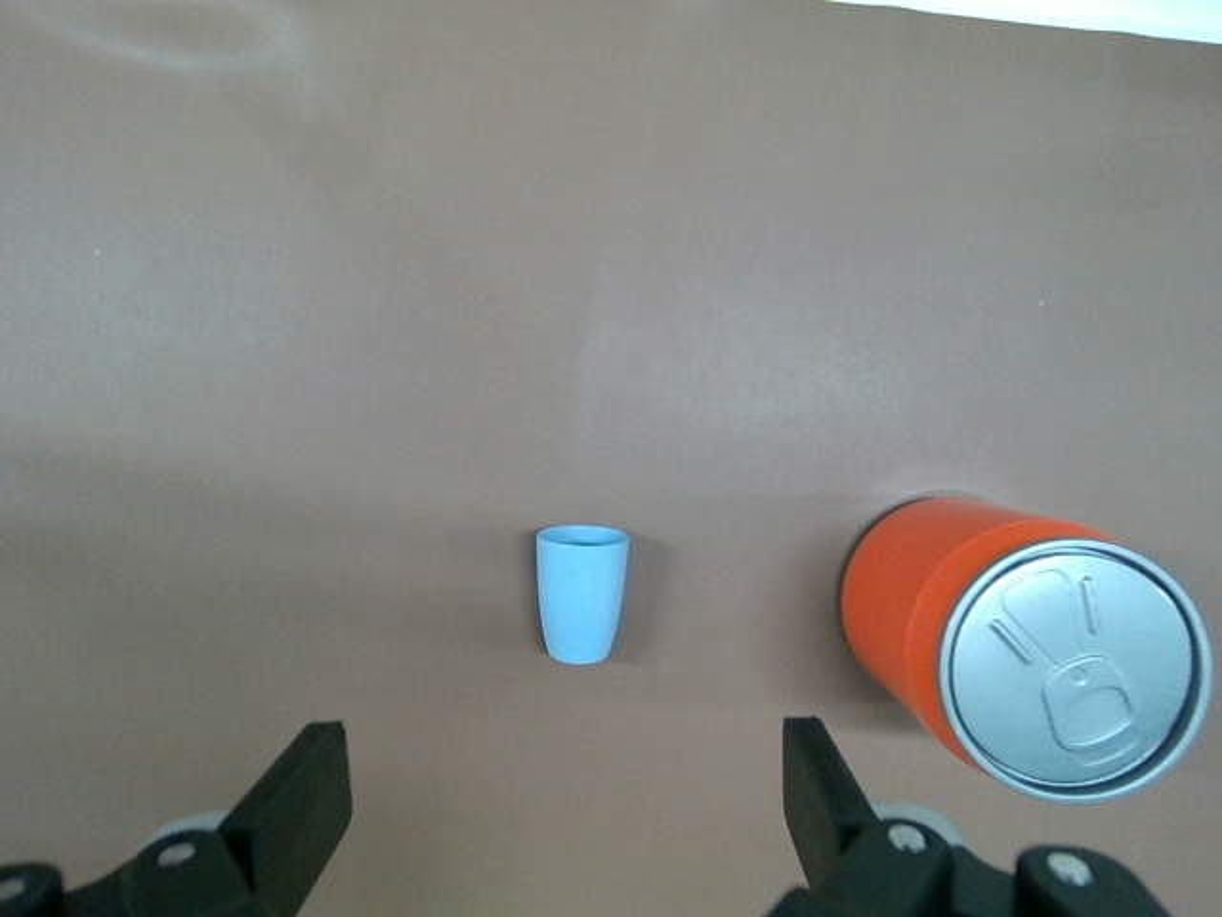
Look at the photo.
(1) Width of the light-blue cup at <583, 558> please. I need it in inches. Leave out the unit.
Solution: 2.7
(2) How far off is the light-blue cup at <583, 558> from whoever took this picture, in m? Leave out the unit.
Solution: 0.600
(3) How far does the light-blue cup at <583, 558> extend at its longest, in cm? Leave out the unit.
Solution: 11.9
